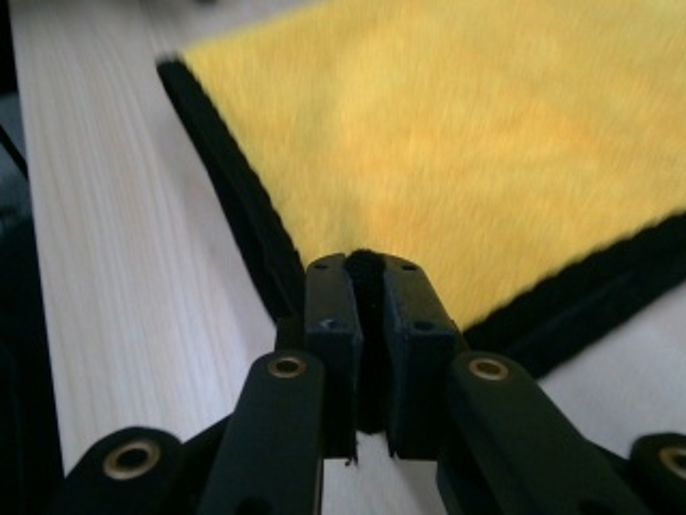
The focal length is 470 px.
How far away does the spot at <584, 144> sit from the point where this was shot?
Approximately 168 mm.
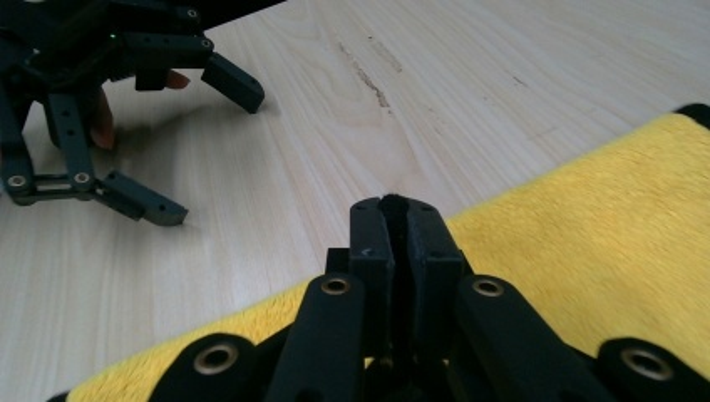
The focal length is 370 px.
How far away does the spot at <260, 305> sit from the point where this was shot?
Approximately 151 mm.
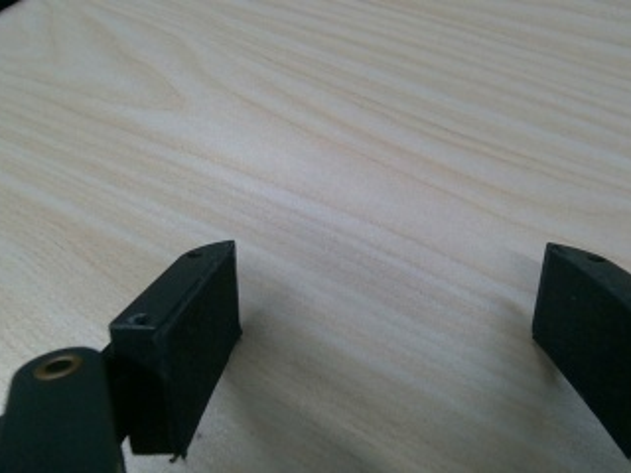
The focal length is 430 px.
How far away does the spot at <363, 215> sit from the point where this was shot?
Approximately 121 mm.
